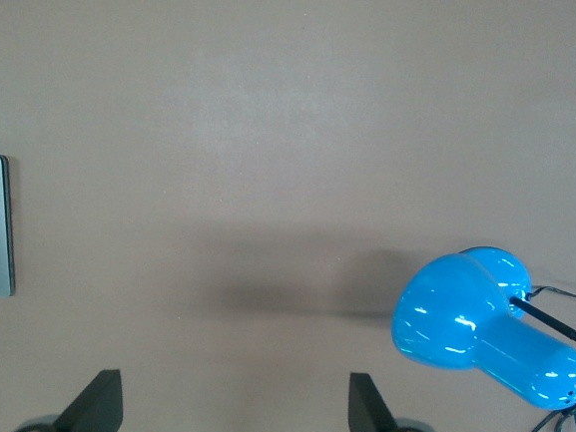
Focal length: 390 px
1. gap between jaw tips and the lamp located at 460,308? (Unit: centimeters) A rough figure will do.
24
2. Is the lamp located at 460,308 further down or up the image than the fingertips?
up
